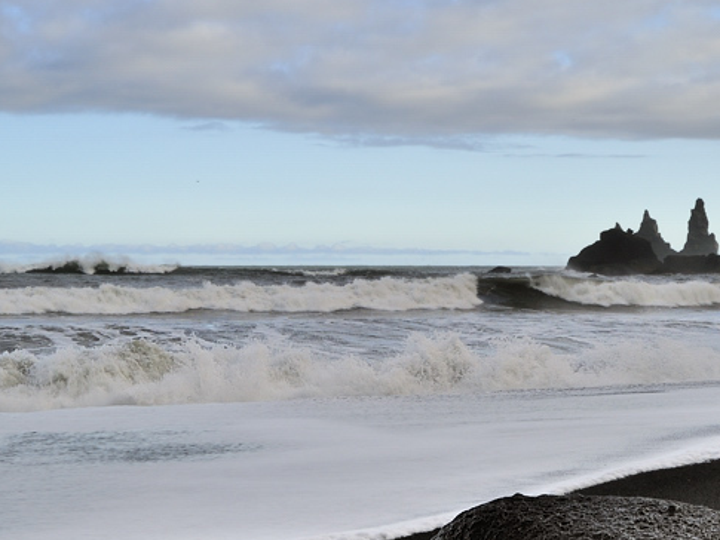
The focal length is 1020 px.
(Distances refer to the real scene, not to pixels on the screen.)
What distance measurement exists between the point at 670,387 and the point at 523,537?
8107 millimetres

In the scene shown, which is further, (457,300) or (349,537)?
(457,300)

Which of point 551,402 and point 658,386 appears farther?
point 658,386

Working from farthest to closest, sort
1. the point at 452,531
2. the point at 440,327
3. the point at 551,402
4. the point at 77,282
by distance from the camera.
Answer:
the point at 77,282
the point at 440,327
the point at 551,402
the point at 452,531

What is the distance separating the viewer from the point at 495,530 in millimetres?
3579

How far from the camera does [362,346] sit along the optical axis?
14.7m

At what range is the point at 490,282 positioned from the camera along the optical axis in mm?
35060

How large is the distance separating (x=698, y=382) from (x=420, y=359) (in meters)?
3.34

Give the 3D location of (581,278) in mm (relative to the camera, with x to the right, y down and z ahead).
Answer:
(8610, 356, 40211)

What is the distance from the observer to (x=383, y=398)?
10267 mm

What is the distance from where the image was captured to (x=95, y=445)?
7.00 metres

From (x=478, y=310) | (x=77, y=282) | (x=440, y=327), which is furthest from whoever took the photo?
(x=77, y=282)

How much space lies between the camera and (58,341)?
14.0 meters

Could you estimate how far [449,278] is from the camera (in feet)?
107

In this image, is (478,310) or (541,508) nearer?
(541,508)

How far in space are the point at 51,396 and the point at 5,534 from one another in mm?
5819

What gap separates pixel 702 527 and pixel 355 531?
1489 millimetres

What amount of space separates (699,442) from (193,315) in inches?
640

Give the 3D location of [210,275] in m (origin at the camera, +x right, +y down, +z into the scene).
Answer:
(-6.62, 0.25, 44.62)

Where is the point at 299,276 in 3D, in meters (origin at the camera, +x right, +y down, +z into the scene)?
(-2.61, 0.31, 43.30)

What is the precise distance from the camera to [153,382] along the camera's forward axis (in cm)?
1062

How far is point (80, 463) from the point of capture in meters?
6.26

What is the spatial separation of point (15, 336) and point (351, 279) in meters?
21.5
